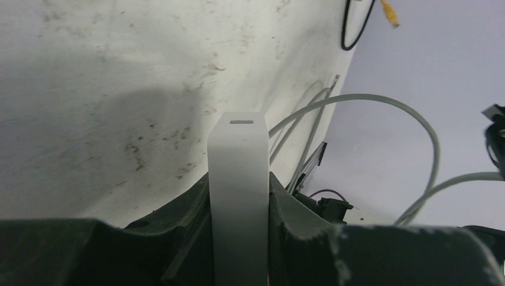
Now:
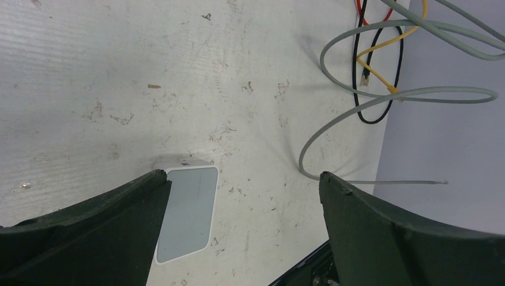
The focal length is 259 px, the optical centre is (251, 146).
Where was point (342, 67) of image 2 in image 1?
out of view
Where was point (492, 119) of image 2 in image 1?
[458, 52]
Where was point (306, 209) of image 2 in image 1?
[282, 157]
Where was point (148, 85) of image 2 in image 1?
out of view
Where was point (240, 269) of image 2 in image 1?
hidden
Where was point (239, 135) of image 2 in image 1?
[227, 78]
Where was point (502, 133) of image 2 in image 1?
[462, 68]
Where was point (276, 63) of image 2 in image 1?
out of view
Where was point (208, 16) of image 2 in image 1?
out of view
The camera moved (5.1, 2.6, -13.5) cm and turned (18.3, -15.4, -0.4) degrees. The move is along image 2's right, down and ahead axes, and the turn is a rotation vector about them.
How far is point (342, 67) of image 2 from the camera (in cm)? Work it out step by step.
In image 1: out of view, so can't triangulate
Estimated depth ≈ 49.1 cm
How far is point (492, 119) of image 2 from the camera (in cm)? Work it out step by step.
In image 1: (458, 52)
Lens distortion: small
Corrected for the turn = (458, 52) rotated by (-18.3, 15.4, 0.4) degrees = (583, 126)
Shift in x = 583 - 492 = 91 px
Pixels from centre = 583 - 251 = 332 px
Depth = (focal length · move right - pixels from centre · move ahead) / shift = (259 · 5.1 - 332 · (-13.5)) / 91 = (1320.9 - (-4482)) / 91 = 5802.9 / 91 = 63.8 cm
